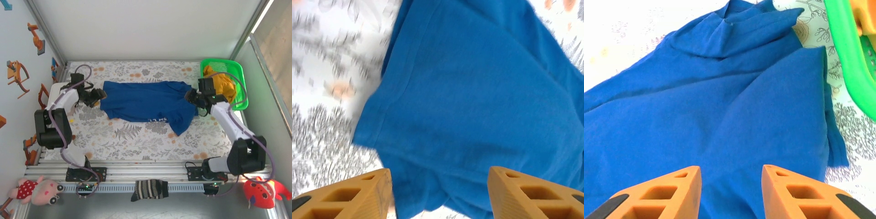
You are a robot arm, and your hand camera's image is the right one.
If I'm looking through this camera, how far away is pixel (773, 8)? Approx. 24 centimetres
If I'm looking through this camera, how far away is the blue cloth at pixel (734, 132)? Approx. 21 centimetres
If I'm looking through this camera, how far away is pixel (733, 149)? Approx. 20 centimetres
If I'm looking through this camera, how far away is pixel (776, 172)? Approx. 8 centimetres
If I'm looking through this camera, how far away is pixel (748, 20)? Approx. 24 centimetres
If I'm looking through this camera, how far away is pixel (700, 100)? Approx. 24 centimetres
